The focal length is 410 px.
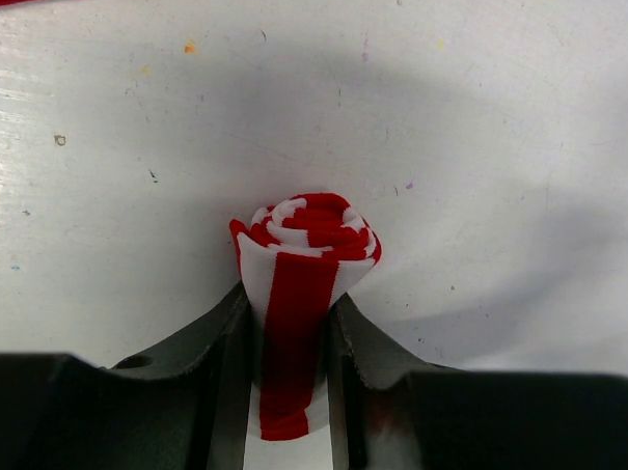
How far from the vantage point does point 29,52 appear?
99mm

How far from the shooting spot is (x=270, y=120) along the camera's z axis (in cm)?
13.2

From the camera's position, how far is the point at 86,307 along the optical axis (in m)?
0.13

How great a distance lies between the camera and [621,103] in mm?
205

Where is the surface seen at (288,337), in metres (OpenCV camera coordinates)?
(-0.008, 0.031, 0.122)

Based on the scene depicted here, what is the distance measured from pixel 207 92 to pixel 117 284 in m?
0.07

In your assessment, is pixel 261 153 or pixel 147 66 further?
pixel 261 153

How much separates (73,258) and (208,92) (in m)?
0.07

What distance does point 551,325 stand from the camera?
0.26m

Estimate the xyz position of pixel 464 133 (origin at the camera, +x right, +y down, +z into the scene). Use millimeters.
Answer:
(62, -42, 169)

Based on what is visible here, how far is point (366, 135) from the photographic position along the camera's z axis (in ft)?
0.49

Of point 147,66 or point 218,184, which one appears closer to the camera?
point 147,66

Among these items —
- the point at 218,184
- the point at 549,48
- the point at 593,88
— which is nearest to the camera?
the point at 218,184

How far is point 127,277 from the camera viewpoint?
0.431 feet

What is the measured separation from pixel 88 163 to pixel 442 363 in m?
0.20

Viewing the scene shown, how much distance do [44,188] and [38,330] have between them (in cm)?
4.7

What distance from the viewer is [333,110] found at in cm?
14.0

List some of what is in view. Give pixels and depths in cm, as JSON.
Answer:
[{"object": "white table", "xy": [497, 113], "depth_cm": 17.3}, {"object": "red-and-white striped sock", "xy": [305, 232], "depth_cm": 11.7}]
